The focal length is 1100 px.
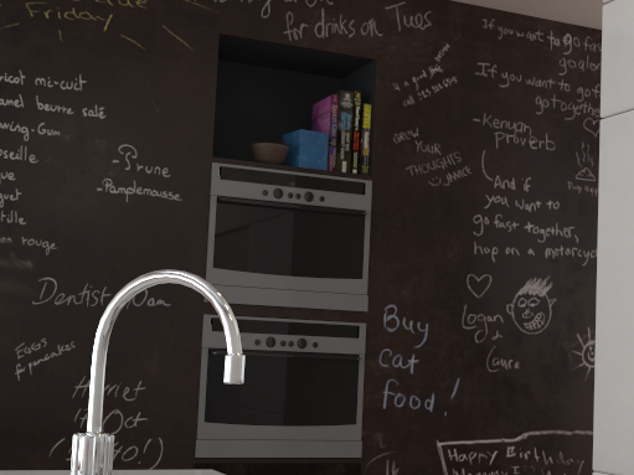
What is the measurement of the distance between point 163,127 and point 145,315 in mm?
616

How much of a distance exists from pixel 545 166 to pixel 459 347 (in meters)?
0.78

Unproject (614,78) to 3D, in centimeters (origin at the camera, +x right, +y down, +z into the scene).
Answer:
(77, -41, 282)

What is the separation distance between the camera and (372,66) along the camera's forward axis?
3.96 metres

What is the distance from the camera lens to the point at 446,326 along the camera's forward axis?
3948 millimetres

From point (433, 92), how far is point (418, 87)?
0.06m

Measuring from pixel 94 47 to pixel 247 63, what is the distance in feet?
2.28

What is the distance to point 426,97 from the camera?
3.99 metres

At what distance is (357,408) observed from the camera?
3786mm

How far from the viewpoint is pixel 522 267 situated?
13.4 ft

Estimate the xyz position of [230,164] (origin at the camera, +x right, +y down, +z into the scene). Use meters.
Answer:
(-0.29, -0.24, 3.70)

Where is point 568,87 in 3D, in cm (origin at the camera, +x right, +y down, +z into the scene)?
(98, -58, 423)

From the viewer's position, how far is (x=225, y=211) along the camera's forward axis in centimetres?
367

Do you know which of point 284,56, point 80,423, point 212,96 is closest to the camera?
point 80,423

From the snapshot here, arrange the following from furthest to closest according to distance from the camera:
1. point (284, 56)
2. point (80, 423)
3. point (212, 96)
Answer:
1. point (284, 56)
2. point (212, 96)
3. point (80, 423)

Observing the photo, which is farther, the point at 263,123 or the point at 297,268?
the point at 263,123

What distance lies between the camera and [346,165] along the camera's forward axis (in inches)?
153

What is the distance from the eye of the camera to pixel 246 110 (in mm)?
4082

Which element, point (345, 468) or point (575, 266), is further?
point (575, 266)

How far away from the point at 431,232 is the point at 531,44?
2.83 ft

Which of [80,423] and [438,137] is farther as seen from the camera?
[438,137]

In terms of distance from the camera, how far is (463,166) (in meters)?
4.03

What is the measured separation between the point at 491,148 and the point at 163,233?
1289 millimetres
